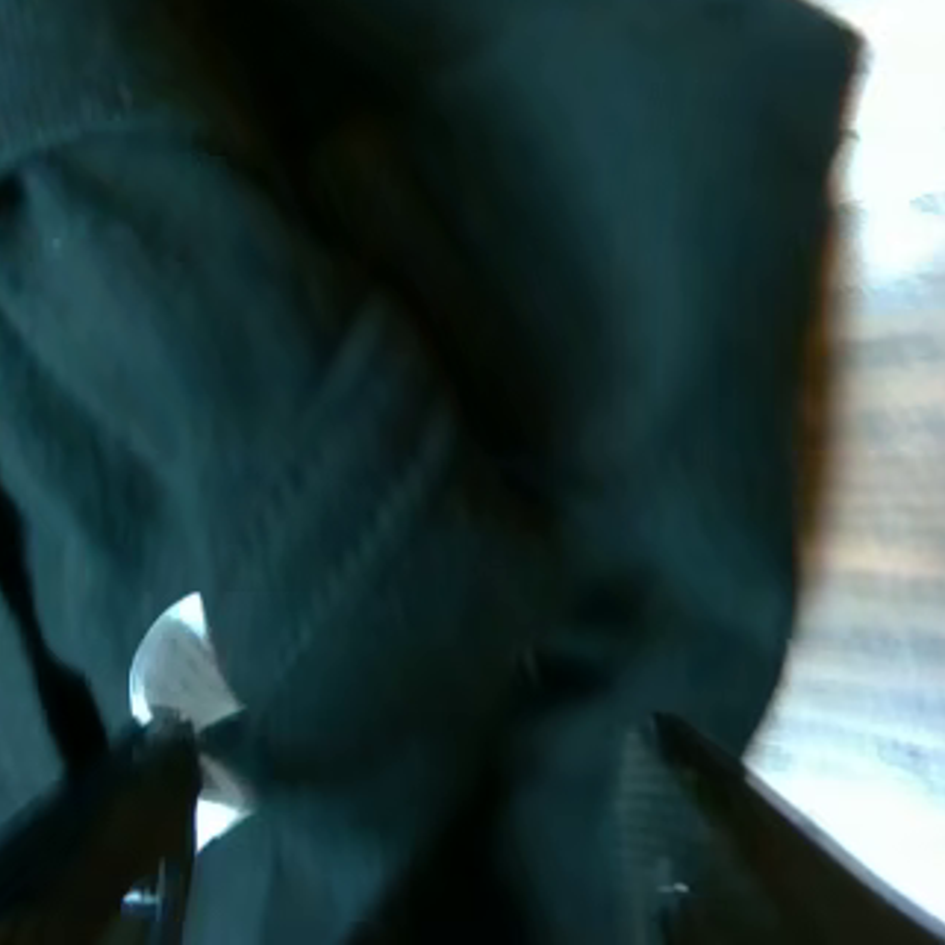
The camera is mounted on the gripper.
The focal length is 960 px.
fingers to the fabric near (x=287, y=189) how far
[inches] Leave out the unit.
2.9
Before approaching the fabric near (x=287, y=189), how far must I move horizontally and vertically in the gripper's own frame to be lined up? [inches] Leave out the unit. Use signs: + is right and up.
[-0.6, 1.8]
